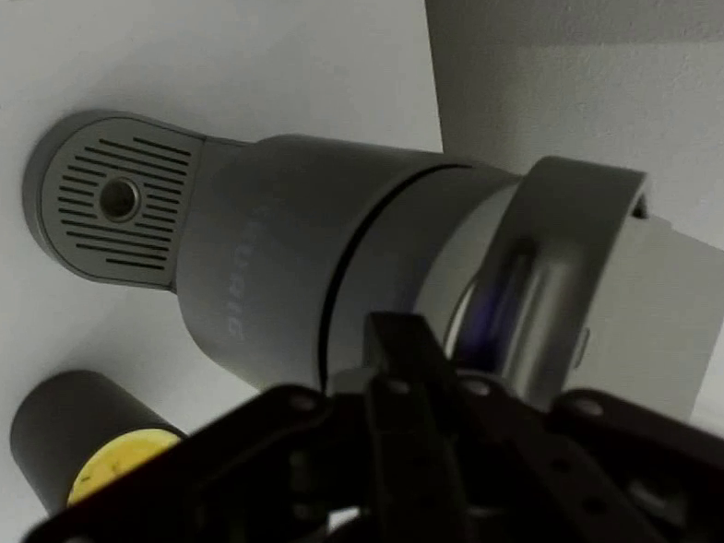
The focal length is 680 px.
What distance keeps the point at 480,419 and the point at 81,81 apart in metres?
0.38

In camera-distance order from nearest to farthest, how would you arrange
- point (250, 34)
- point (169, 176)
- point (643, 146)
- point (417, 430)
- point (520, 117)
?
point (417, 430)
point (169, 176)
point (250, 34)
point (643, 146)
point (520, 117)

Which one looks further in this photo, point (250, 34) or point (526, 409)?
point (250, 34)

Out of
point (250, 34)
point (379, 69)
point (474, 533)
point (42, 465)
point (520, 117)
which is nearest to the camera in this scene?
point (474, 533)

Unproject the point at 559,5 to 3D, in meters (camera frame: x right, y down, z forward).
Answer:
(0.207, -0.282, 0.754)

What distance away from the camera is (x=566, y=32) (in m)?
0.76

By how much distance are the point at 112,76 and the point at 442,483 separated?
15.88 inches

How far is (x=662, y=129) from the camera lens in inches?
29.40

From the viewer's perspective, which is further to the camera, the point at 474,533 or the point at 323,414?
the point at 323,414

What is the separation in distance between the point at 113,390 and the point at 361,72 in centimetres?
32.5

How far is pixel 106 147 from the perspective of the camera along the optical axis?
1.330ft

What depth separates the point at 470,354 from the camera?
7.27 inches

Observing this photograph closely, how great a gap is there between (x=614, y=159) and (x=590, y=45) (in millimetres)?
130

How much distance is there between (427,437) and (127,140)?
1.187ft

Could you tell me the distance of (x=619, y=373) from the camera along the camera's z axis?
11.15 inches

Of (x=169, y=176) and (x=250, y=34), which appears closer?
(x=169, y=176)

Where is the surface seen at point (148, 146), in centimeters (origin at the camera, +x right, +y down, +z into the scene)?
(-13.8, -8.1, 42.3)

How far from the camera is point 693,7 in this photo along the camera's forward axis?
67.0 cm

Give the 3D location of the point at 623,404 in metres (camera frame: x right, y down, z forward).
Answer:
(0.047, 0.024, 0.128)

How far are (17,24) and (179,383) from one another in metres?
0.28

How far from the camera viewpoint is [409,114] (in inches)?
24.53

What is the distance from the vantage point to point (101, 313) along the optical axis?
45.6 centimetres

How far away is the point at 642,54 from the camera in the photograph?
0.72m
